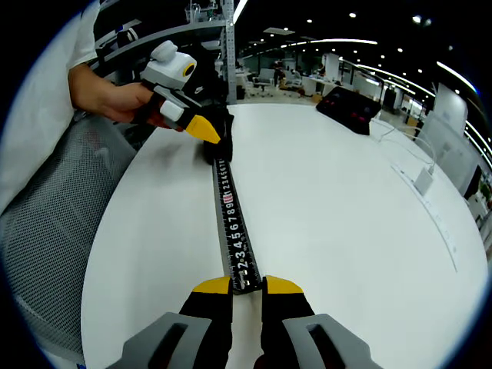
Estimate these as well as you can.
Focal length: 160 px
For my lab report, what is the width of the black tape measure (centimeters)? Tell me briefly. Answer: The black tape measure: about 2.9 cm.
What's the depth of the black tape measure in this frame (centimeters)? Tell me briefly. Answer: Around 15.7 cm.
